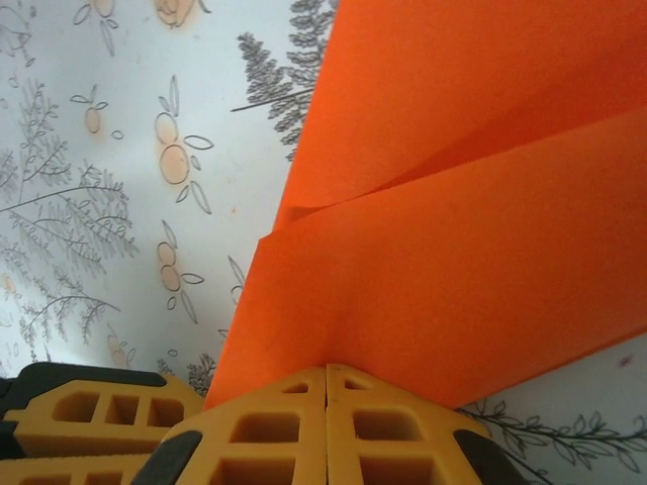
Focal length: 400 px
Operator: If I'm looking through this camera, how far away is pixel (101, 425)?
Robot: Around 10.5 cm.
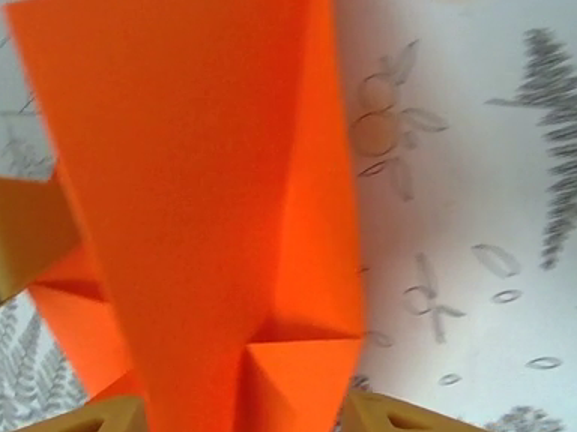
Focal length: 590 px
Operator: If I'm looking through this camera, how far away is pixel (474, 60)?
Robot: Around 13.3 cm.
